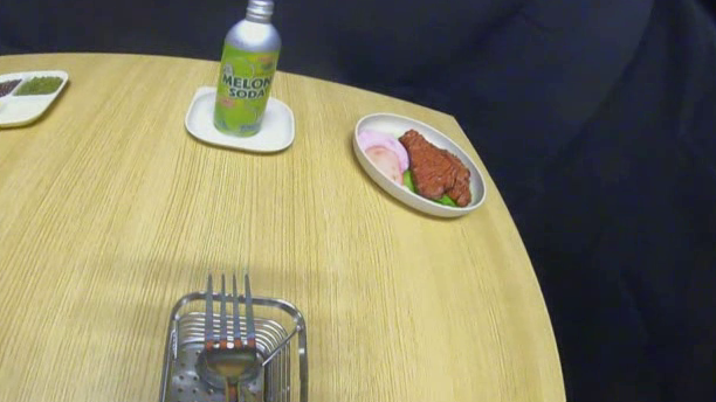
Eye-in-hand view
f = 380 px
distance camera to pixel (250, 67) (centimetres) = 38.2
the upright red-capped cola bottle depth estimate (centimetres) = Not in this picture
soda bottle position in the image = (247, 69)
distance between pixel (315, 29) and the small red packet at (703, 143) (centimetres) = Small red packet not found
